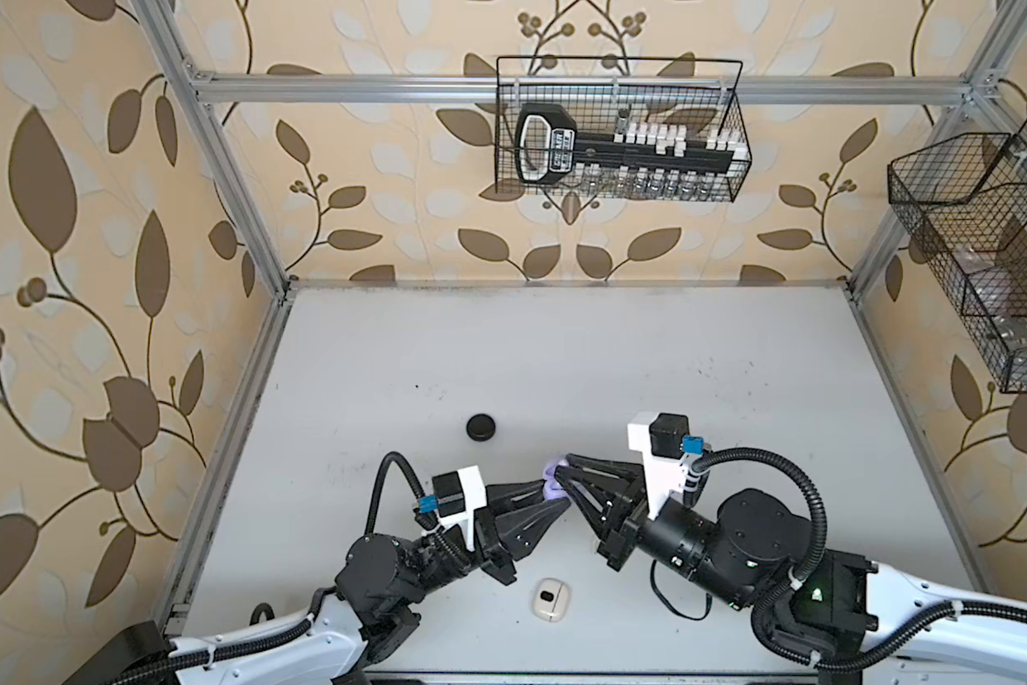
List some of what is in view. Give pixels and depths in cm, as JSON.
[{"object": "black round earbud case", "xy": [480, 427], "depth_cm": 101.0}, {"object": "beige earbud case", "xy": [551, 601], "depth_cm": 81.8}, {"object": "black tool in basket", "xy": [548, 148], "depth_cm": 85.2}]
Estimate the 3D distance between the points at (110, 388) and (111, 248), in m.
0.181
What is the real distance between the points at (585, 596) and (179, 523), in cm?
63.7
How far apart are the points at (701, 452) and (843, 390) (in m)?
0.684
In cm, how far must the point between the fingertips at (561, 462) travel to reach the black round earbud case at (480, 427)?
41.7
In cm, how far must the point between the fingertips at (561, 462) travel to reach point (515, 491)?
6.4
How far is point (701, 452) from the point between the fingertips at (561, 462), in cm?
15.1
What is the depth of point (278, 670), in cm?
51.4
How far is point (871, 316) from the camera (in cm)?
123.2
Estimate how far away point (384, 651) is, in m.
0.623
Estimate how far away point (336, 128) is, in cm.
99.7
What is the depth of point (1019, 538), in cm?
86.1
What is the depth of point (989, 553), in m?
0.920
